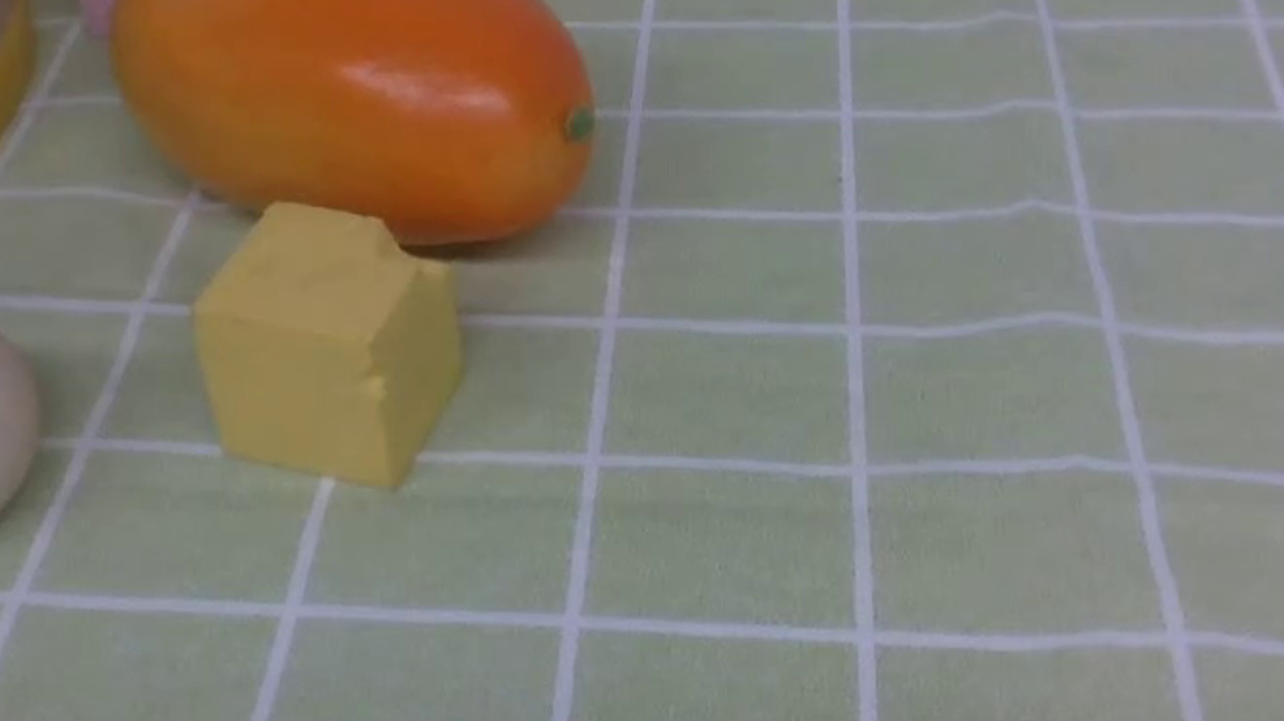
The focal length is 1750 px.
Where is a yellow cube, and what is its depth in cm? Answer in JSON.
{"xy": [329, 319], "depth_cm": 30.0}
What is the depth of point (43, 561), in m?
0.311
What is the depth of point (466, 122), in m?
0.336
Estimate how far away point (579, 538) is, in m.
0.308
